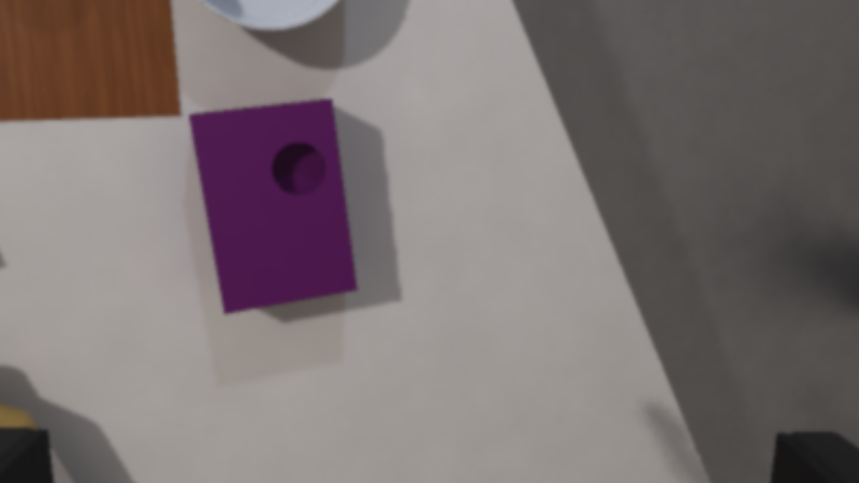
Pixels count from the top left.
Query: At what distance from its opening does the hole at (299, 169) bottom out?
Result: around 1.6 centimeters
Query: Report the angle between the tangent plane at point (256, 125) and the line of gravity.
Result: around 90°
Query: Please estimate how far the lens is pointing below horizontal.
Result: around 70°
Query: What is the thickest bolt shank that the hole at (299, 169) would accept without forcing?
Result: around 3.0 centimeters
